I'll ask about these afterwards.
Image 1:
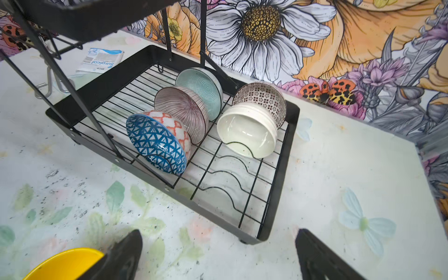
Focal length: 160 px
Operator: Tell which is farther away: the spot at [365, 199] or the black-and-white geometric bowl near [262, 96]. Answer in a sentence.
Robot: The spot at [365, 199] is farther.
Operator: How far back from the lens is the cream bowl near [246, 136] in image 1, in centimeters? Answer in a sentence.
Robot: It's about 33.1cm away.
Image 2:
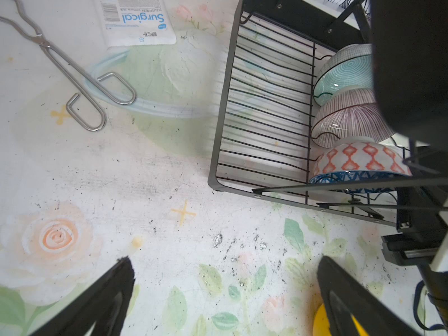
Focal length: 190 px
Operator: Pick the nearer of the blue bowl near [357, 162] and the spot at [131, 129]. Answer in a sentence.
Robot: The blue bowl near [357, 162] is the nearer one.
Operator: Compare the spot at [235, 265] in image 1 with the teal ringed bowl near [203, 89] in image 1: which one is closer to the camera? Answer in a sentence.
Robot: The spot at [235, 265] in image 1 is nearer.
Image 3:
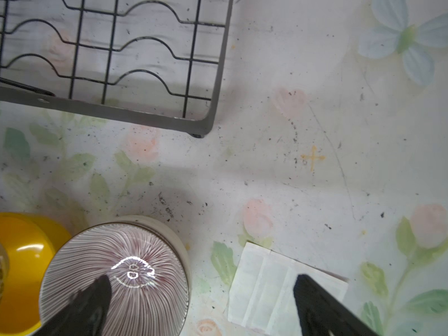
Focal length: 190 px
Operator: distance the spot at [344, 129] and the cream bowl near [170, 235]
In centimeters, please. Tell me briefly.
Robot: Around 21.6cm.
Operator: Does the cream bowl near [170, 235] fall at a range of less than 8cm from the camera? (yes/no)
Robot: no
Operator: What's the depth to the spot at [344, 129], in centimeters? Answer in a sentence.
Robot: It's roughly 22.9cm from the lens.
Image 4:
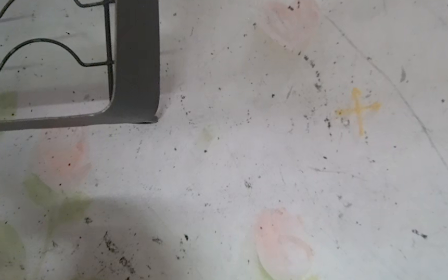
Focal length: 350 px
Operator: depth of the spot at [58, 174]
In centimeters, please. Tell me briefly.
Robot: Roughly 24.6cm from the viewpoint.
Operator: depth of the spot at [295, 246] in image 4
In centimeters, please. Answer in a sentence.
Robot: Its depth is about 21.6cm.
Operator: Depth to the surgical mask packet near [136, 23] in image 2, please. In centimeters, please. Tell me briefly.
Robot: Looks like 26.6cm.
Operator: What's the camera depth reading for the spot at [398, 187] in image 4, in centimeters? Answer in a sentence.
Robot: The camera is 20.4cm from the spot at [398, 187] in image 4.
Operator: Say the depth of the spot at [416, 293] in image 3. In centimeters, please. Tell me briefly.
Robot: About 22.6cm.
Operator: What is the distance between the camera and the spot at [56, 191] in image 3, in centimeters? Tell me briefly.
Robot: About 21.1cm from the camera.
